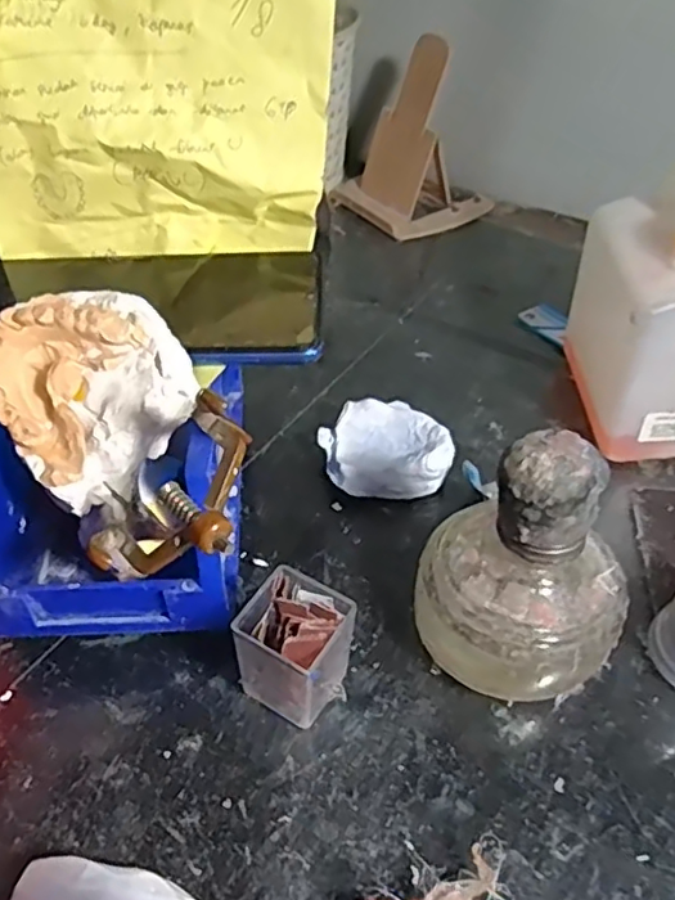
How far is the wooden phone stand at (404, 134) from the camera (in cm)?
50.6
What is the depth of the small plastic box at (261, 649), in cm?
27.7
